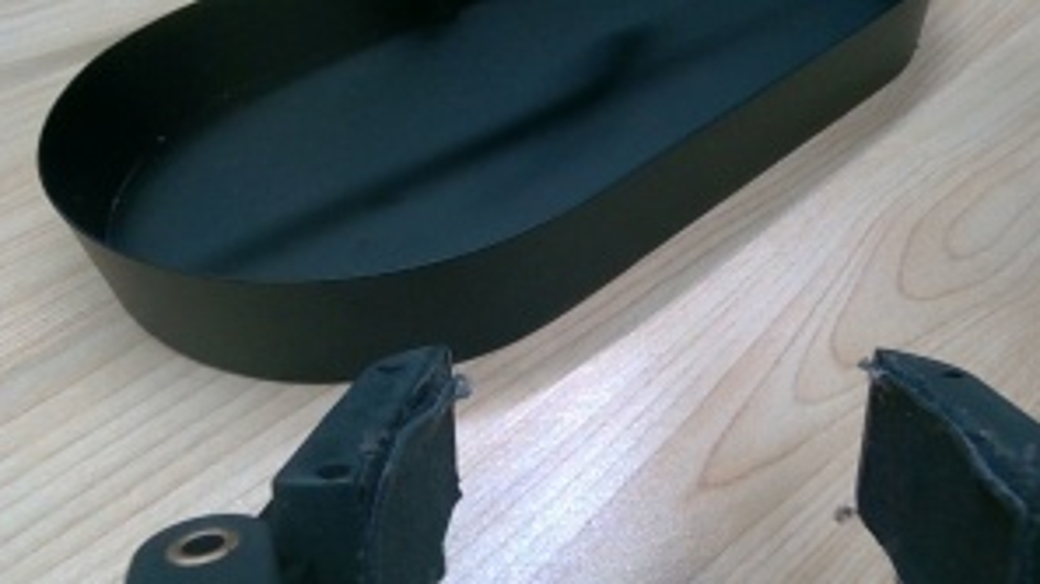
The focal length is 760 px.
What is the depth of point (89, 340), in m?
0.176
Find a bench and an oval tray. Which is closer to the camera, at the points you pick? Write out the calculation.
Bench: at (929, 239), depth ≈ 19.5 cm
Oval tray: at (372, 316), depth ≈ 15.2 cm
Compare the depths: 15.2 < 19.5
Closer: oval tray
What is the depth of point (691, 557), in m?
0.138
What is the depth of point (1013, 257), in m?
0.190
